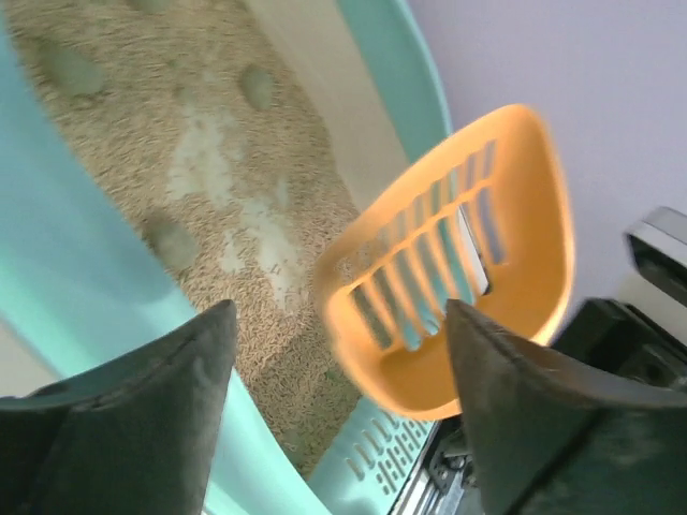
1. Someone who gets it wrong says the beige litter at column 173, row 140 is on which side of the gripper in the camera view, left or right?
[a] left
[b] right
b
2. Seen from the camera, would moving rightward make the gripper's sideways miss of the beige litter at column 173, row 140 worse?
[a] yes
[b] no
a
